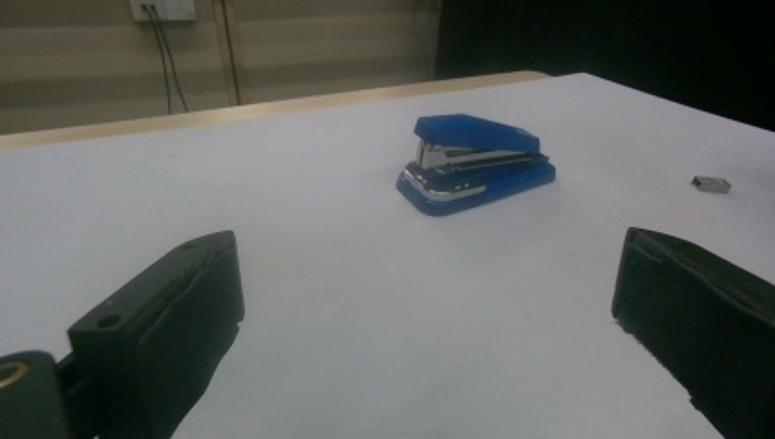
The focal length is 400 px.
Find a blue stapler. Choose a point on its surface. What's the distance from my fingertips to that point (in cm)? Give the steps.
Where the fingertips would meet: at (421, 246), depth ≈ 11.4 cm
Blue stapler: at (479, 163), depth ≈ 30.3 cm
Forward = object depth - fingertip depth = 30.3 - 11.4 = 18.9 cm
Right of the fingertips ≈ 6.0 cm
Down from the fingertips ≈ -5.0 cm
Total distance = √(forward² + right² + down²) = √(18.9² + 6.0² + (-5.0)²) = 20.5 cm
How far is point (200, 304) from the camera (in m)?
0.071
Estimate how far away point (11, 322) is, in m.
0.193
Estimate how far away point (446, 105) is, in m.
0.471
